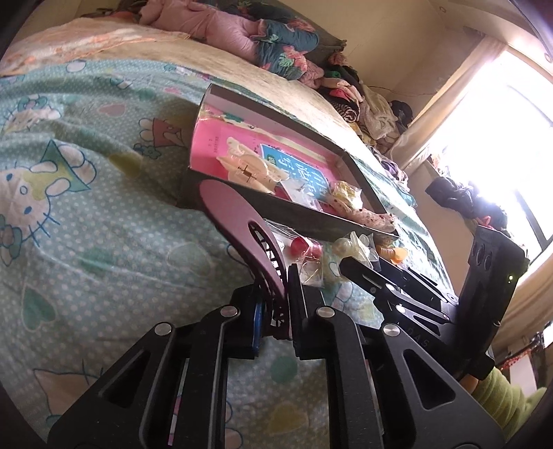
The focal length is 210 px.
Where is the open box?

The open box is on the bed, on top of the printed sheet.

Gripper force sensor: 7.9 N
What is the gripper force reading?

The gripper force reading is 7.9 N.

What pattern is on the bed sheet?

The sheet has a print of cartoon figures, hearts and small dots.

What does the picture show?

A black gripper holds a dark reddish oval object over a bed with a cartoon-print sheet, where an open box with a pink inside holds several items, with piled clothes and a bright window behind.

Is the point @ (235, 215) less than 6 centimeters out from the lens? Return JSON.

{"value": false}

